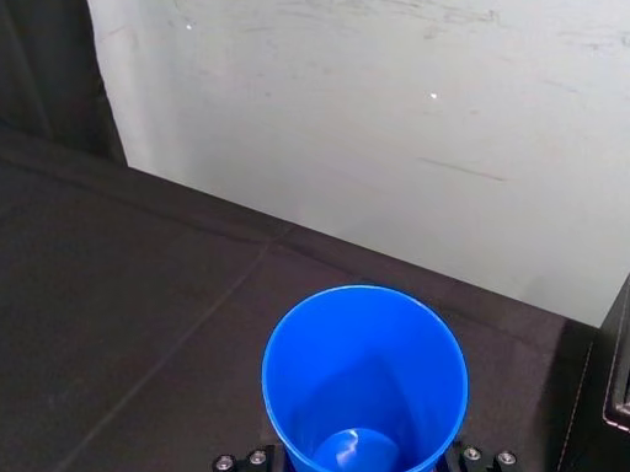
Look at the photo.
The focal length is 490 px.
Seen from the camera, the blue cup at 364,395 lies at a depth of 185mm.
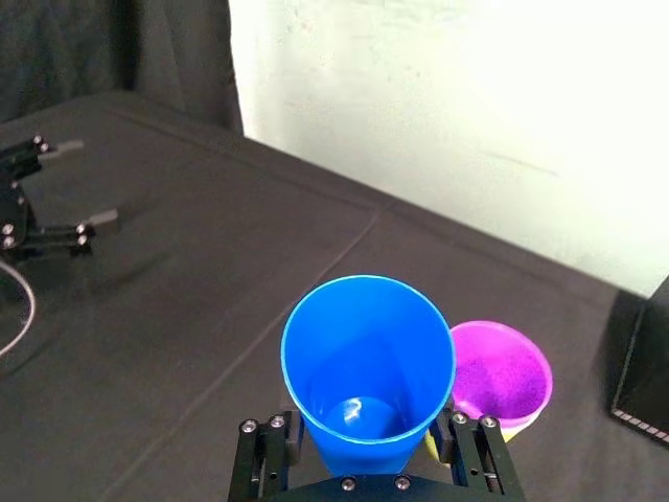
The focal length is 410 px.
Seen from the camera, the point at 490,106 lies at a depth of 635mm.
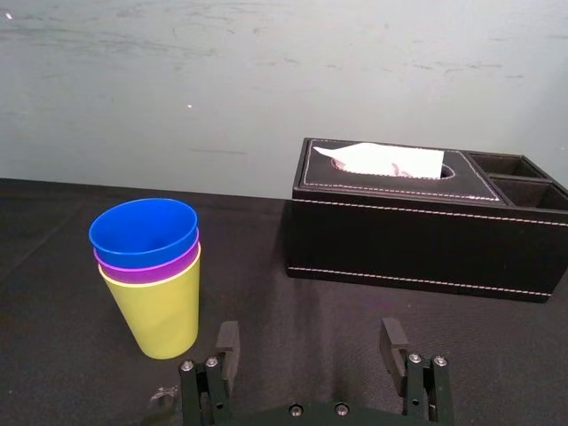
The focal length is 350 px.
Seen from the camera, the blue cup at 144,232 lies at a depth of 250mm.
